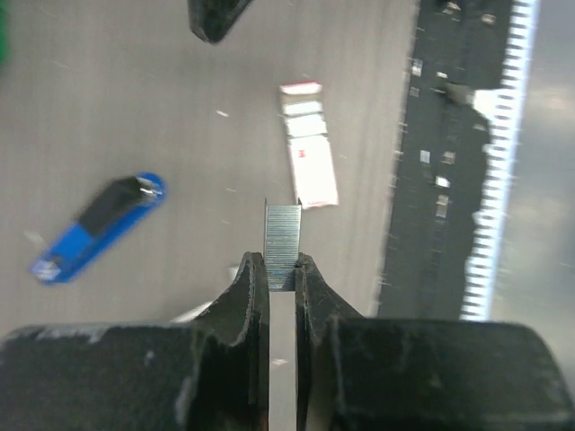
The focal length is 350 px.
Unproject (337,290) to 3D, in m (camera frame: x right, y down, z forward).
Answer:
(0.054, 0.081, 0.390)

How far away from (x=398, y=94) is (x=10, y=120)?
0.410 meters

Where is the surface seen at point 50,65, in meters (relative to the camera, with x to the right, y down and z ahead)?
(-0.247, -0.158, 0.363)

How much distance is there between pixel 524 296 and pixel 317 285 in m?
0.396

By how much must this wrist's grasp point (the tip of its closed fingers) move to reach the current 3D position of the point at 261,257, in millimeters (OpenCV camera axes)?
(-7, -3, -14)

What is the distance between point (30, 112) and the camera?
0.365 meters

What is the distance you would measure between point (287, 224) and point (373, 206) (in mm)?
279

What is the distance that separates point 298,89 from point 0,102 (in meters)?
0.311

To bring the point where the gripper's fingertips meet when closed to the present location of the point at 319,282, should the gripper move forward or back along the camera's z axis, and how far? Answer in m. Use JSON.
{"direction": "back", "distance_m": 0.042}

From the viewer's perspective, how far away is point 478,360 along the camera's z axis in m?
0.032

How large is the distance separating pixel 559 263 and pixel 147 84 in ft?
1.615

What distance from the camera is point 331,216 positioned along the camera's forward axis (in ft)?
1.259

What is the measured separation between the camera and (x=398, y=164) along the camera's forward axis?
1.253 ft

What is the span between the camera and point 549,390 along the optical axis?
3.1cm

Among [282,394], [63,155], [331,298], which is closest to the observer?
[331,298]

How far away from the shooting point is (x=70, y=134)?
368mm

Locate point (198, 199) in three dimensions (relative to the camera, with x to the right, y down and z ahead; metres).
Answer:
(-0.096, -0.019, 0.377)

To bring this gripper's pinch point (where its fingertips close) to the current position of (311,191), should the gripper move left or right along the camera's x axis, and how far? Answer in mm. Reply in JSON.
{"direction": "right", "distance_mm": 27}

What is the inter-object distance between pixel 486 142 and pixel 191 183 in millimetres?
322

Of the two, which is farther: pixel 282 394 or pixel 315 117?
pixel 282 394

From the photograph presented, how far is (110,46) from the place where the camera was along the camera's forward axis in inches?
14.29

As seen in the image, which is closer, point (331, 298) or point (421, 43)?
point (331, 298)

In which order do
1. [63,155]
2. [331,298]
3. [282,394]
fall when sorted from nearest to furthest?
[331,298] < [63,155] < [282,394]

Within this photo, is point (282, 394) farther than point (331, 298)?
Yes

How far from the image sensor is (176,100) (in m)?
0.369

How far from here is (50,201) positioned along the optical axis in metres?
0.372

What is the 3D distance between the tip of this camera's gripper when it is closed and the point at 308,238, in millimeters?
237
